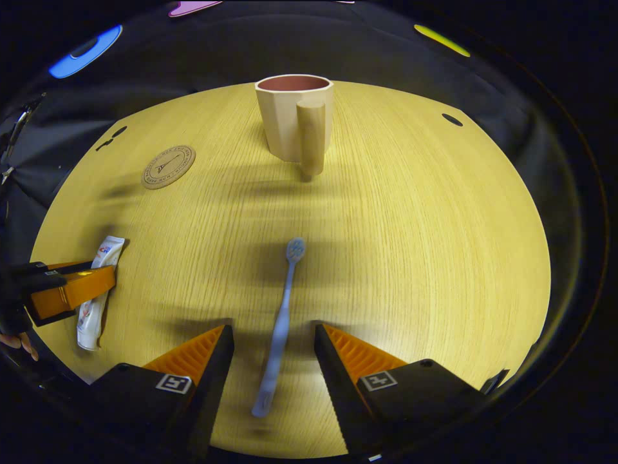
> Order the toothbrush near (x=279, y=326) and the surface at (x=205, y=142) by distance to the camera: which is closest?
The toothbrush near (x=279, y=326) is closer to the camera.
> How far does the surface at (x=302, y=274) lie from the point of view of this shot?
Looks like 18.6 centimetres.
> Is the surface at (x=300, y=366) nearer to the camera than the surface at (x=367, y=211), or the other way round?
Closer: the surface at (x=300, y=366)
